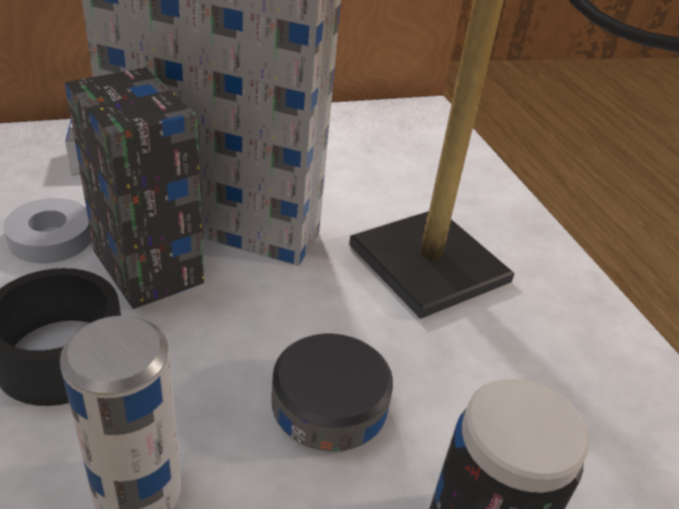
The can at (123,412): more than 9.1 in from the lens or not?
Yes.
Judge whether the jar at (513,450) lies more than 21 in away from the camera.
No.
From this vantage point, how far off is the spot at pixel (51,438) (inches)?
About 18.1 in.
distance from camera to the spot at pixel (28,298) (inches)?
About 20.2 in.
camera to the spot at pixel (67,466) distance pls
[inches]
About 17.5 in.
